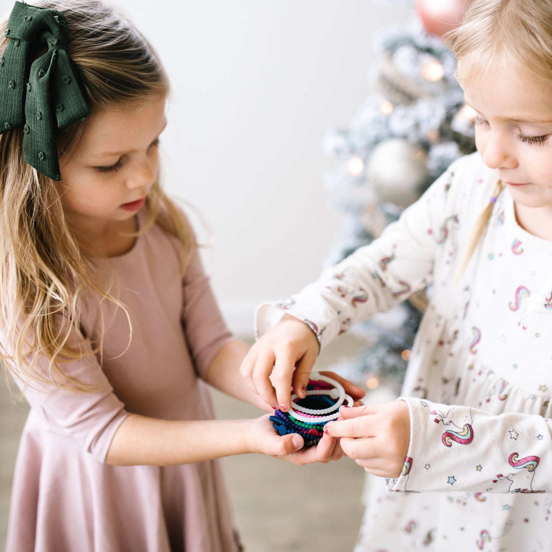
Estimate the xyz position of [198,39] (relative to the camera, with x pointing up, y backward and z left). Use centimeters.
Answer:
(92, -202, 30)

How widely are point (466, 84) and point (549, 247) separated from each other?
264 mm

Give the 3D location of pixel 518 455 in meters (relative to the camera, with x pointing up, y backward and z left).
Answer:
(-0.22, -0.64, -0.30)

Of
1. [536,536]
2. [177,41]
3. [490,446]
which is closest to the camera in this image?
[490,446]

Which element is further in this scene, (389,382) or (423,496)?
(389,382)

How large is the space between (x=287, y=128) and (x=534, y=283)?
1.60 m

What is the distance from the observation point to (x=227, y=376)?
934mm

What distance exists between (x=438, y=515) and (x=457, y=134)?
877 millimetres

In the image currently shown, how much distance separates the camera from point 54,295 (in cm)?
72

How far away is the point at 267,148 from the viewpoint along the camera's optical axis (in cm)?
221

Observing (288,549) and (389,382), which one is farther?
(389,382)

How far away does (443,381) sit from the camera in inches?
36.3

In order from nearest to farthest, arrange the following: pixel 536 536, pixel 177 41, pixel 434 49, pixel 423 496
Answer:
1. pixel 536 536
2. pixel 423 496
3. pixel 434 49
4. pixel 177 41

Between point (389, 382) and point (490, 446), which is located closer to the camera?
point (490, 446)

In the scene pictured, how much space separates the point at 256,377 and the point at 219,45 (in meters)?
1.68

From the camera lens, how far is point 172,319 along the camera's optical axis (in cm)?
93

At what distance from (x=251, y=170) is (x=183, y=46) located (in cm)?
56

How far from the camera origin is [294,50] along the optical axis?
6.75 feet

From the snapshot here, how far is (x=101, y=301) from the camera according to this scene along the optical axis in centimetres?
79

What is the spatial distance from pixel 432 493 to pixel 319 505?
0.67m

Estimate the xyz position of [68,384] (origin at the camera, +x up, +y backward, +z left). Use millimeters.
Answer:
(-159, -760, 305)

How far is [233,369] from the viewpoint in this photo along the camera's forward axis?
0.93m

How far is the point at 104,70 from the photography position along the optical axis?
0.70m
